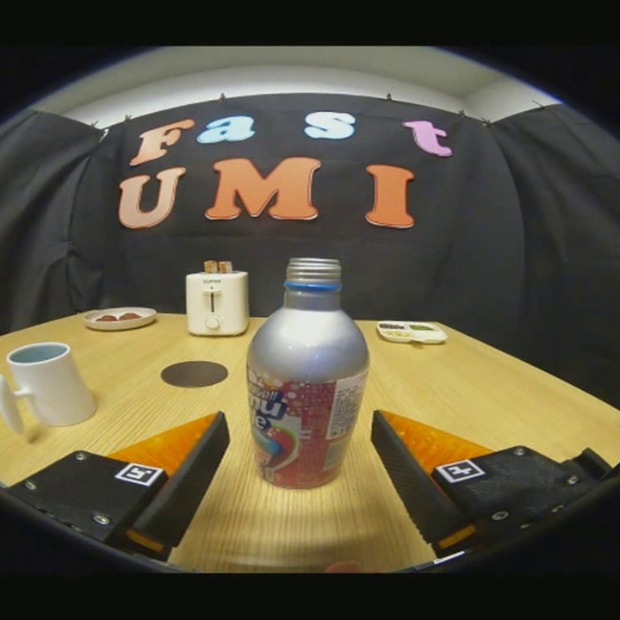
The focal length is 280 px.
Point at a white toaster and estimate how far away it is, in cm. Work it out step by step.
Location: (217, 301)
Edges: (186, 303), (248, 303)
Apparent span = 248 - 186 = 62 px
Actual span ~ 15.0 cm
Distance from the camera = focal length * actual span / apparent span = 280 * 15.0 / 62 = 67.7 cm
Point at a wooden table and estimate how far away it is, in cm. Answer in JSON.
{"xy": [490, 396], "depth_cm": 31.0}
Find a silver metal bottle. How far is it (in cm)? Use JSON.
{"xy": [306, 379], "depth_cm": 13.7}
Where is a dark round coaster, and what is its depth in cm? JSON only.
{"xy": [194, 374], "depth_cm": 39.6}
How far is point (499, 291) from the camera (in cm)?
78.5
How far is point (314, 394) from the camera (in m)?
0.14
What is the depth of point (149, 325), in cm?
70.2
